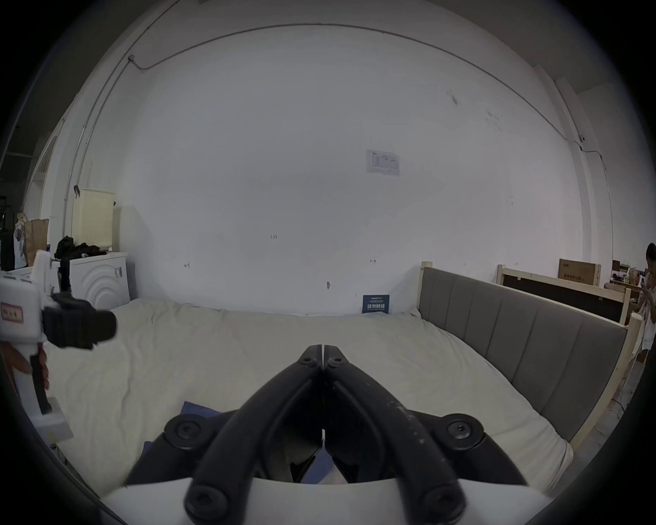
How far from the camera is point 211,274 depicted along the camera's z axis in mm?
1148

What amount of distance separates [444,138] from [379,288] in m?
1.243

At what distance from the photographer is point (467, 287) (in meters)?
0.697

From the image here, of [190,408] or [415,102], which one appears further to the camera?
[415,102]

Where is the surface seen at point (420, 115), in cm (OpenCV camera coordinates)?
(69.8, -110.7, 110.7)

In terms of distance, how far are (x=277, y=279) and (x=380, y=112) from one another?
4.423ft

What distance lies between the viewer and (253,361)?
0.617m

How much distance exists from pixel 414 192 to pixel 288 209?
82.5 cm

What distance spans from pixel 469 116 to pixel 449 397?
2.045 m

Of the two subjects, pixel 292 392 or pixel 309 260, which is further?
pixel 309 260

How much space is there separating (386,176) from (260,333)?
1163mm

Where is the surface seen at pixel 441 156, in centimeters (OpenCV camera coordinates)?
(83.4, -77.2, 115.1)

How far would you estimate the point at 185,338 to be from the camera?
0.672 meters

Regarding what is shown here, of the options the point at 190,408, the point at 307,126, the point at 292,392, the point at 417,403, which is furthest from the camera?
the point at 307,126

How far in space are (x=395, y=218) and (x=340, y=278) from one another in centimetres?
51.1

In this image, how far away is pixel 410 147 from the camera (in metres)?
1.135

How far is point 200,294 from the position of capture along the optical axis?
1.154 metres

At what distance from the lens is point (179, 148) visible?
1.036m

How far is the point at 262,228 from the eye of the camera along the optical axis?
114.1cm

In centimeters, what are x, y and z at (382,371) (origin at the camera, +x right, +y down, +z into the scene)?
(18.4, 36.8, 58.4)

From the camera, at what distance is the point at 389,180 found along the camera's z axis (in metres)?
1.153

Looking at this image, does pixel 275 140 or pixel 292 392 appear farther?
pixel 275 140

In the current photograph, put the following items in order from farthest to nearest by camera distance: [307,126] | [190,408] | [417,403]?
[307,126], [417,403], [190,408]
